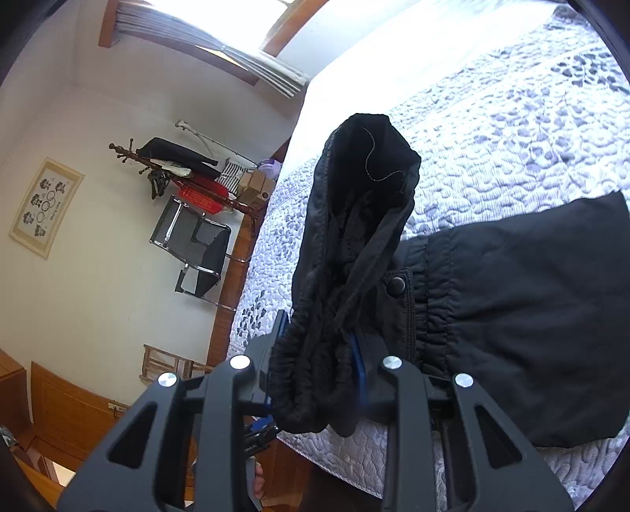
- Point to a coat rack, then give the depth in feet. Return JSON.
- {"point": [193, 188], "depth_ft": 6.3}
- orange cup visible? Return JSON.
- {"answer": false}
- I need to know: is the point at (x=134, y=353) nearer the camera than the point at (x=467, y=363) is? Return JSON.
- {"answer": false}
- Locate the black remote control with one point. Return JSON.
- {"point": null}
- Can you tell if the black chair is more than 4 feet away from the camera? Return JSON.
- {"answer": true}
